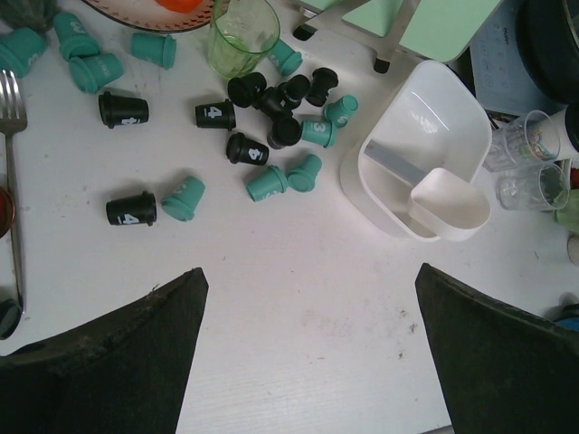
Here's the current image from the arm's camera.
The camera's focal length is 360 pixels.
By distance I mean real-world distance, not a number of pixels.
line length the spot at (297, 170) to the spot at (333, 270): 0.137 m.
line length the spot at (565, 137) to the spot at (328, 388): 0.511 m.
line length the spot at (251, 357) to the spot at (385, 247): 0.233 m.
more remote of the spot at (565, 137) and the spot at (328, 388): The spot at (565, 137).
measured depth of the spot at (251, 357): 0.402 m.
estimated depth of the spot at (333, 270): 0.457 m.
